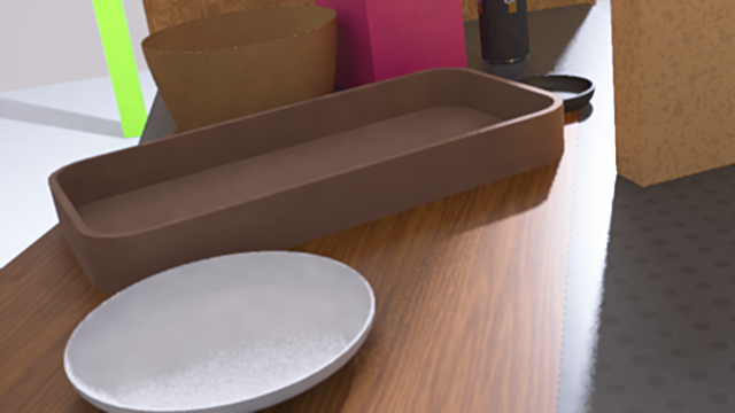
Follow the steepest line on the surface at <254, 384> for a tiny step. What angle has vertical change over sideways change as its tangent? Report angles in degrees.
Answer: 0
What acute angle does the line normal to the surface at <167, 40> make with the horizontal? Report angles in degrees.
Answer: 6
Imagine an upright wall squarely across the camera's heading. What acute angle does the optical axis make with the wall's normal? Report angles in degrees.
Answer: 22
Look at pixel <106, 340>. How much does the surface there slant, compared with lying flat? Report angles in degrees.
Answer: 26
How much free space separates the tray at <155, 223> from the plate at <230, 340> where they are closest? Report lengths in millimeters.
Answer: 21
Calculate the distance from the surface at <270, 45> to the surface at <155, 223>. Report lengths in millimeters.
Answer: 229
